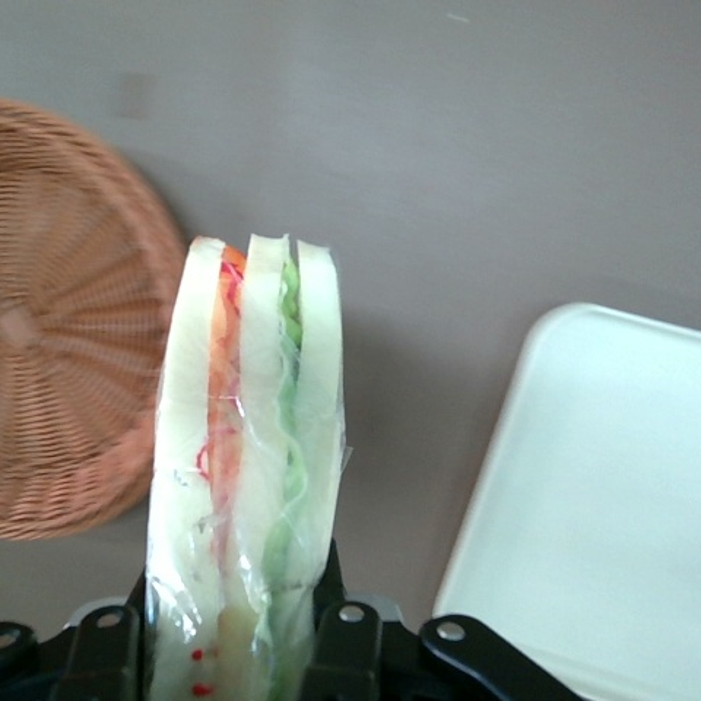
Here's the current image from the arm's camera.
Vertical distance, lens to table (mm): 377
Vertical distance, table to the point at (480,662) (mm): 292
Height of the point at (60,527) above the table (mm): 66
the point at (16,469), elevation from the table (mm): 27
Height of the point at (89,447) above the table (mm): 25
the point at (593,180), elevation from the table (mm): 0
